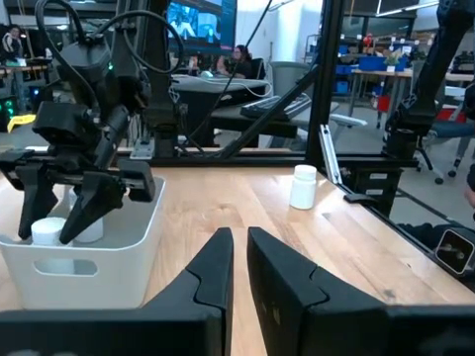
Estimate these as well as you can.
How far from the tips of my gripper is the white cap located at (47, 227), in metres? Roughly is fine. About 0.28 m
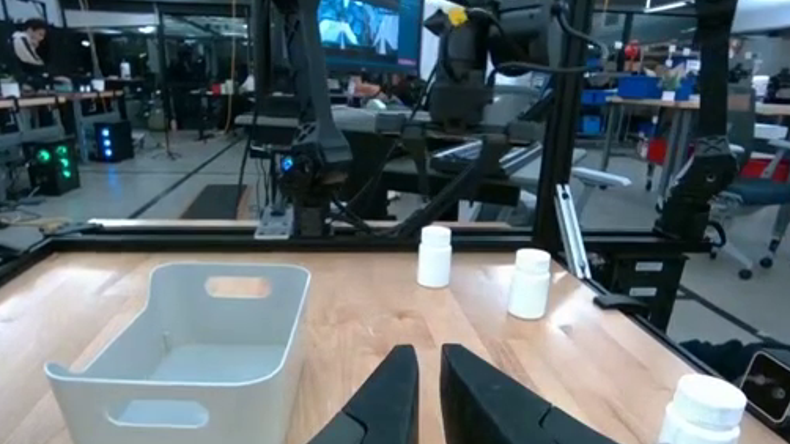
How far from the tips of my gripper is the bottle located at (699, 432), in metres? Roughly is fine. About 0.26 m
